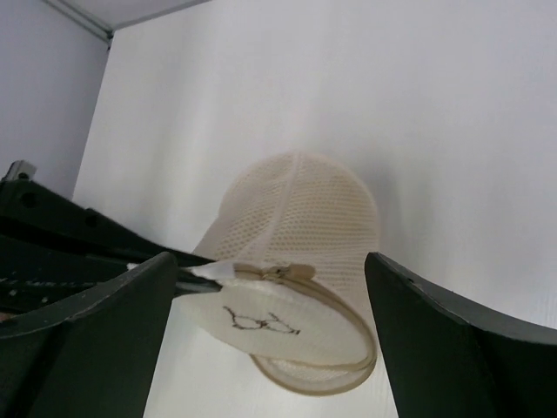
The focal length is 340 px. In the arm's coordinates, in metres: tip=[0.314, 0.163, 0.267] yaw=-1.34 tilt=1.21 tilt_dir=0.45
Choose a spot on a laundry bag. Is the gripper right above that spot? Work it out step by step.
Laundry bag: at (292, 234)
Going straight down, the gripper lands at: (393, 288)
Offset right in the picture ≈ -0.036 m
Offset up in the picture ≈ 0.031 m
Picture right, in the arm's axes = (cos(yaw), sin(yaw)) = (cos(-1.34), sin(-1.34)) = (0.229, -0.973)
Picture up, in the arm's axes = (-sin(yaw), cos(yaw)) = (0.973, 0.229)
Move = offset right * picture right + offset up * picture up = -0.036 * (0.229, -0.973) + 0.031 * (0.973, 0.229) = (0.022, 0.042) m
Goal = tip + move = (0.314, 0.163) + (0.022, 0.042) = (0.336, 0.205) m
Length of the move = sqrt(0.022^2 + 0.042^2) = 0.047 m
Lined up (within 0.02 m)? 0.047 >= 0.02, so no
